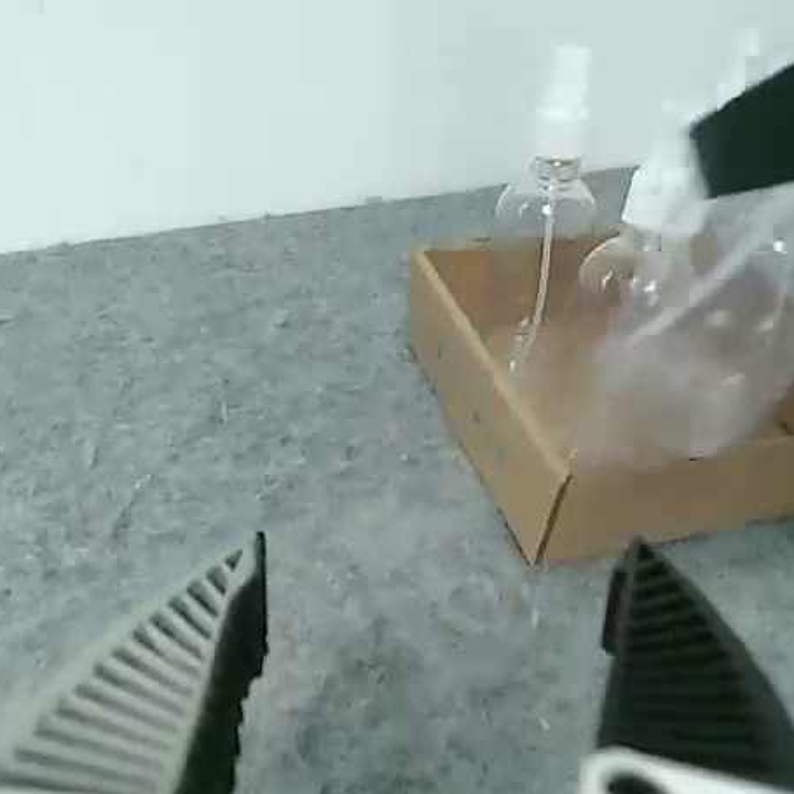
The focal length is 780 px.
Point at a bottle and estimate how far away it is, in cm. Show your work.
Pixel: (541, 208)
Opposite edges: (502, 192), (592, 226)
Apparent size = sqrt((592 - 502)^2 + (226 - 192)^2) = 96 px
Real size ≈ 3.8 cm
Distance from the camera = focal length * real size / apparent size = 780 * 3.8 / 96 = 30.9 cm
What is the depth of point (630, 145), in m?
0.507
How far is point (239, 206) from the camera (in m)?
0.445
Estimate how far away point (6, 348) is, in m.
0.344
